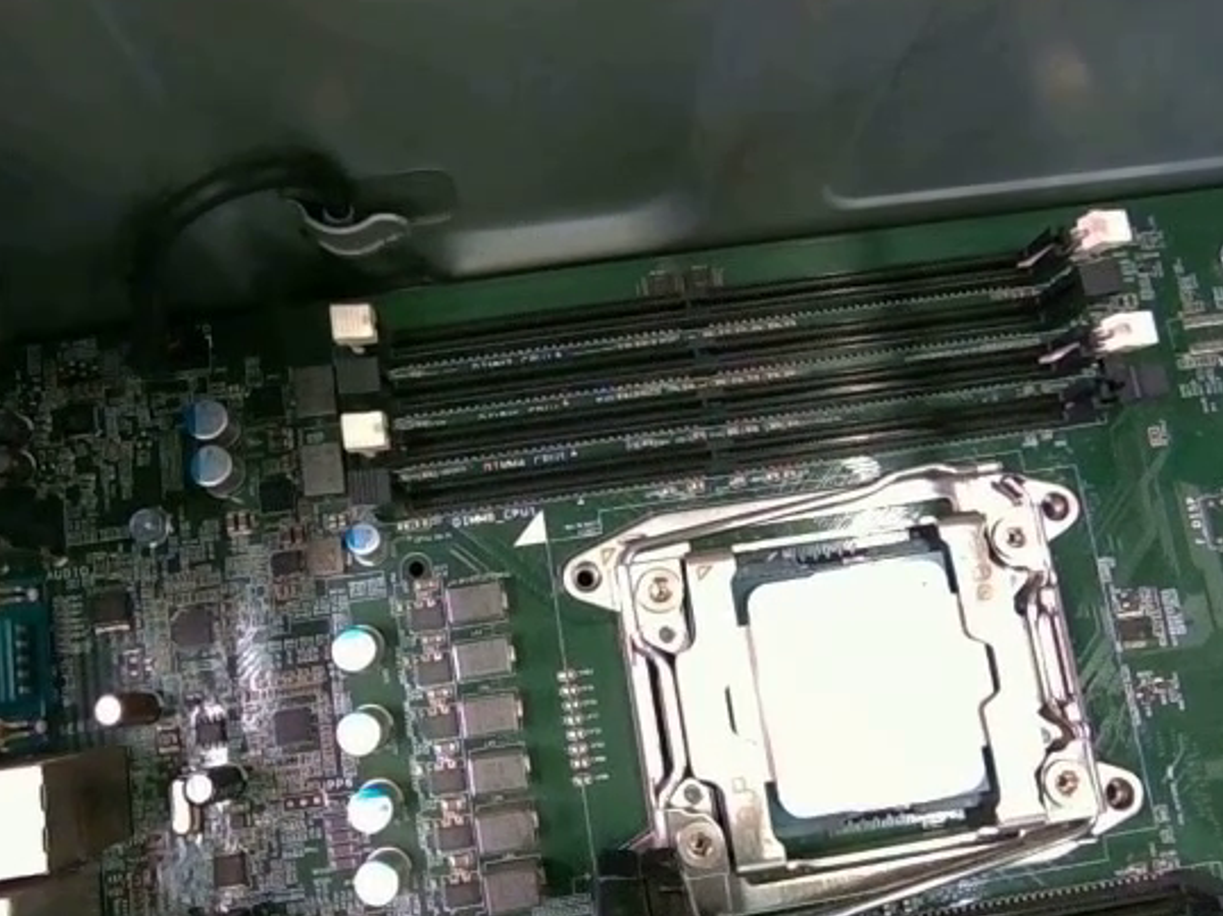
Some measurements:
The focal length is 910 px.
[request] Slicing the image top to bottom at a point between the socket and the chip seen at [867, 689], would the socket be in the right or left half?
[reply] left
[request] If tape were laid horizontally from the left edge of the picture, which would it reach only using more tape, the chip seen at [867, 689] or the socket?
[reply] the chip
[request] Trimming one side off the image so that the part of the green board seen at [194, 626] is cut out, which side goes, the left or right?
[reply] left
